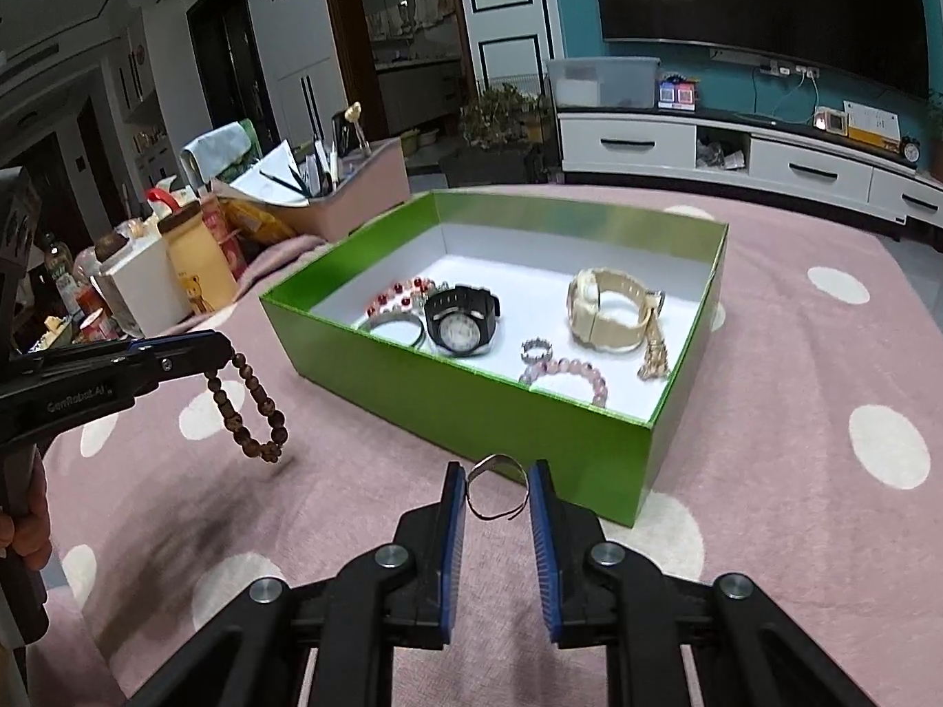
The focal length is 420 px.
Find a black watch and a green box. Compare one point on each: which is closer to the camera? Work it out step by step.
Black watch: at (462, 315), depth ≈ 27.9 cm
Green box: at (604, 458), depth ≈ 15.8 cm
Compare the depths: 15.8 < 27.9
Closer: green box
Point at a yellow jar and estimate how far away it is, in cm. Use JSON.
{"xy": [206, 278], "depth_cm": 41.4}
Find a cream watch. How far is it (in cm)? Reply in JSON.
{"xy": [596, 331], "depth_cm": 27.1}
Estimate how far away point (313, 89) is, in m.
2.212
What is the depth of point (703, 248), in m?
0.276
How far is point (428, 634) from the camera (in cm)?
6.2
